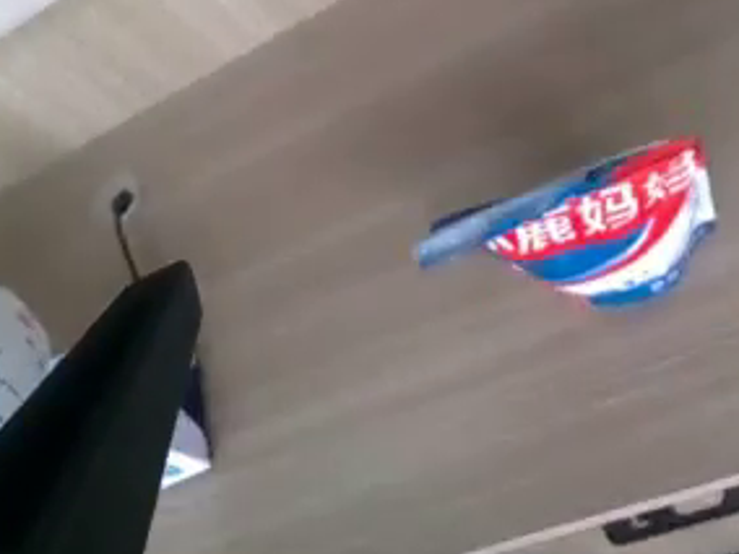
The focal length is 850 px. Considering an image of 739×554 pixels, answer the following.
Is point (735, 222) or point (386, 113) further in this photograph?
point (386, 113)

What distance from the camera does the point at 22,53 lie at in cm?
75.4

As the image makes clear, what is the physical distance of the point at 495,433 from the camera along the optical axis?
534 millimetres

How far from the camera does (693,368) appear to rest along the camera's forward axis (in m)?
0.483

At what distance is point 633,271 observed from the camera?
1.578ft

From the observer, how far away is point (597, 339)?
51.9 centimetres

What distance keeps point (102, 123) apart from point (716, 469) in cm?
63.9

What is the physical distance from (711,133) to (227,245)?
15.30 inches

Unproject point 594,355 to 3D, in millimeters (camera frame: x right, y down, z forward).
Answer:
(142, 49, 517)

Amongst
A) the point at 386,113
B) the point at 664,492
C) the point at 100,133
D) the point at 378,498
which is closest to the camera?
the point at 664,492

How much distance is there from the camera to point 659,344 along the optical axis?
19.61 inches

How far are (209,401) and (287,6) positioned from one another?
0.339m

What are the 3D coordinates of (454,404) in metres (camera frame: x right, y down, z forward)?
(0.058, 0.085, 0.557)

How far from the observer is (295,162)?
2.328ft

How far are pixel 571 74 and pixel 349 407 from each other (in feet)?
0.929

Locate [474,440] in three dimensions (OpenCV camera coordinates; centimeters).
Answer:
(6.9, 10.6, 53.9)

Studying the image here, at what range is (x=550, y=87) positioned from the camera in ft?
1.979

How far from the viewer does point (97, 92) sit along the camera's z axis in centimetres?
80.5

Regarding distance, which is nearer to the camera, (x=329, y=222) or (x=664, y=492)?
(x=664, y=492)

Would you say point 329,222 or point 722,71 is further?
point 329,222

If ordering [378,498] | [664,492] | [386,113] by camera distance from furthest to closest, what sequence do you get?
[386,113] → [378,498] → [664,492]

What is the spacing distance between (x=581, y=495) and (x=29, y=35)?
57.6 cm

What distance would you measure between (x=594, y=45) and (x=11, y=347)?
20.07 inches
